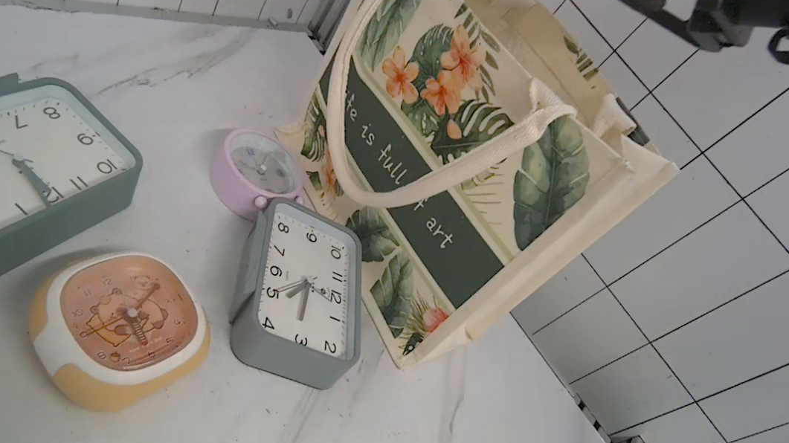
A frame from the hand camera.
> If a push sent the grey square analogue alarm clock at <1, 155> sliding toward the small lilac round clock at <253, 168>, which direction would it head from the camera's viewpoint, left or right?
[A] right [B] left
A
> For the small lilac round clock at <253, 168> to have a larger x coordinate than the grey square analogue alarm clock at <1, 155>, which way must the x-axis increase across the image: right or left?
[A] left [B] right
B
